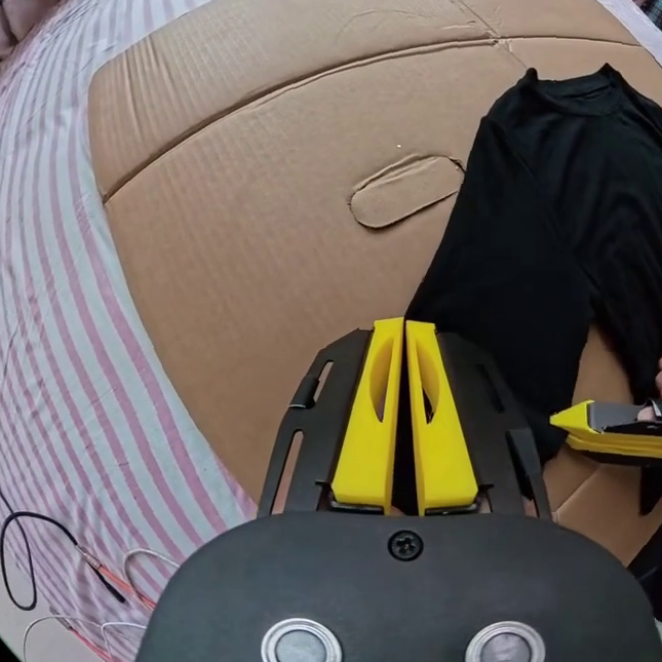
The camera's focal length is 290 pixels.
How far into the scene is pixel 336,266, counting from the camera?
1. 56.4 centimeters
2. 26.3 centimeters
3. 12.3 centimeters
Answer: 2
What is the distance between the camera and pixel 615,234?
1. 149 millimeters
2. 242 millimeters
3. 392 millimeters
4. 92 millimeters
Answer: 2
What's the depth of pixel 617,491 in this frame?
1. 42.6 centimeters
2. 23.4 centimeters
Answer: 2
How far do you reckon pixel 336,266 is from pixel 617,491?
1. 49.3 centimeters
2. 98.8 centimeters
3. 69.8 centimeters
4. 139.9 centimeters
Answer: 1
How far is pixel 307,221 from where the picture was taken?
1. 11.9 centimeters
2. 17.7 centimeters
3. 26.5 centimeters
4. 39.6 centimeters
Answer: 3
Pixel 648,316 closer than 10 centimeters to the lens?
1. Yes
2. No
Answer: 2
